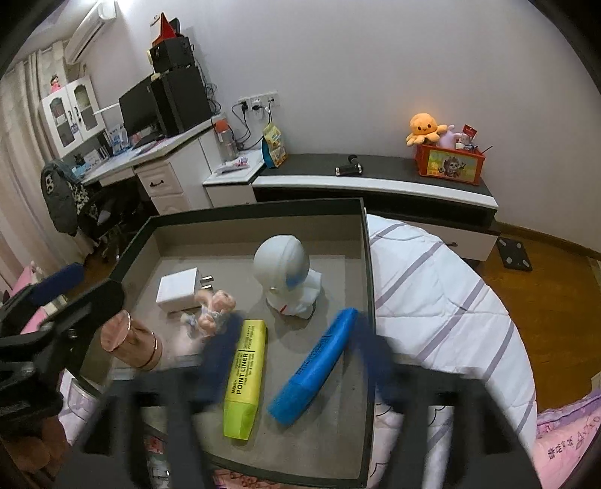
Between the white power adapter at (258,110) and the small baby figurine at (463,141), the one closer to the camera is the small baby figurine.
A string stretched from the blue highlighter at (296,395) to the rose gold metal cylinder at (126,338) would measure 149 mm.
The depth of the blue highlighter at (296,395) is 132 mm.
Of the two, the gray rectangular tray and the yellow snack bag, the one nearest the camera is the gray rectangular tray.
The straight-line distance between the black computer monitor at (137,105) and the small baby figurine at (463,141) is 1985 mm.
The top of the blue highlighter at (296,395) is 26 mm above the bed.
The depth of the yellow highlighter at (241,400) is 142 mm.
